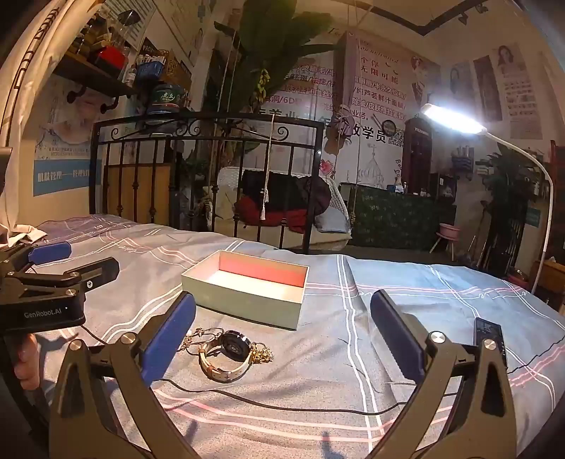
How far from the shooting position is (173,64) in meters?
1.222

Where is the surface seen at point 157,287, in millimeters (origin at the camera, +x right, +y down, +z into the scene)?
(-221, 106, 332)

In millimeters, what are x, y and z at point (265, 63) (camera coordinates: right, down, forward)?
(-171, -1781, 1850)

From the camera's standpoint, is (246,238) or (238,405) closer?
(238,405)

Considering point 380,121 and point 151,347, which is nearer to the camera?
point 151,347

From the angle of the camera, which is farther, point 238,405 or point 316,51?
point 316,51

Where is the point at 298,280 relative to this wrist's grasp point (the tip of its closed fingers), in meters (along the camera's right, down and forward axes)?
(0.034, 0.069, 0.307)

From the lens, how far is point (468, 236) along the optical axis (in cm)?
218.1

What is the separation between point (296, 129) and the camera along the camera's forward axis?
8.520ft

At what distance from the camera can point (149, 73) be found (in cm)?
97.6

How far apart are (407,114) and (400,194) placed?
1.393 m

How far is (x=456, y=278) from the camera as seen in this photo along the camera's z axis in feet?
1.575

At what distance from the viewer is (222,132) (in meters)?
2.082

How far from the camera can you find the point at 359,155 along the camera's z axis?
268.7 centimetres

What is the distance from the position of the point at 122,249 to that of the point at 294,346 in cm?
50.2

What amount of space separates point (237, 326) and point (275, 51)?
7.890 feet

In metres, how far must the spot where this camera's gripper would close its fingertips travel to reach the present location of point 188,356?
0.173

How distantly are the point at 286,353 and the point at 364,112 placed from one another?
3.137 metres

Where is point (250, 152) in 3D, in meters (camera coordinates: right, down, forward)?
(-0.390, -0.942, 2.577)

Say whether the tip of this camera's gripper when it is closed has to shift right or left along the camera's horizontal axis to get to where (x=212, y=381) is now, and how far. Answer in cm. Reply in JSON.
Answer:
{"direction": "left", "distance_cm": 7.2}

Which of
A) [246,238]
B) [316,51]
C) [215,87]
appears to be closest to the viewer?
[246,238]

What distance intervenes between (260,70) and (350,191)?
1.618 metres

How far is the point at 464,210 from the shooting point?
2.329 meters

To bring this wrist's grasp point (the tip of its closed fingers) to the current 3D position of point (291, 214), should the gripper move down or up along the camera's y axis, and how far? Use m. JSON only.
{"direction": "up", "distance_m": 0.142}

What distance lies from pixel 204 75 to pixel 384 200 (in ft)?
8.765

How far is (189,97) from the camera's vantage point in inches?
80.69

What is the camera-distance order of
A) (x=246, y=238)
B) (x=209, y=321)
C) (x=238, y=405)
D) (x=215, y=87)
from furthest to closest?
(x=215, y=87), (x=246, y=238), (x=209, y=321), (x=238, y=405)
